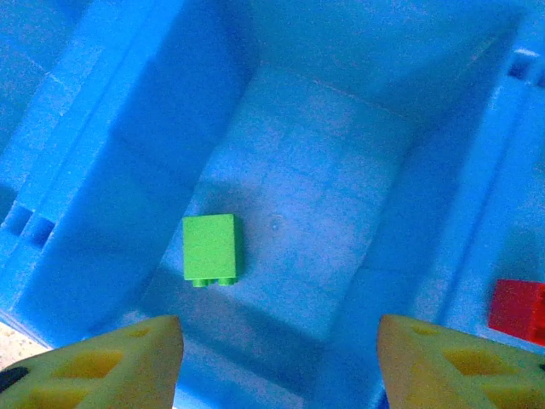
(1) Is the gripper's left side, from the camera's view, the side facing the red brick seen at column 519, row 308?
Options: no | yes
Solution: no
(2) If someone at the camera is told to take the rightmost of the two, which do they pick, the red brick seen at column 519, row 308 or the green brick seen at column 209, row 247?
Options: the red brick | the green brick
Solution: the red brick
